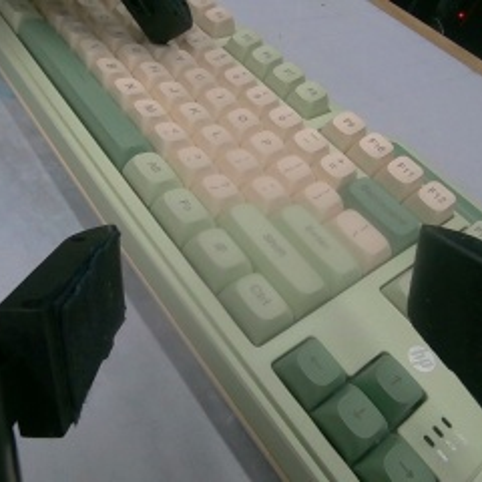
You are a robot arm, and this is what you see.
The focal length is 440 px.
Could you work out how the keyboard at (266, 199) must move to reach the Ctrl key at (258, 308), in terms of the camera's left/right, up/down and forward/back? left 0.005 m; down 0.040 m; back 0.033 m
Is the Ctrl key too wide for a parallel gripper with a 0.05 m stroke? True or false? false
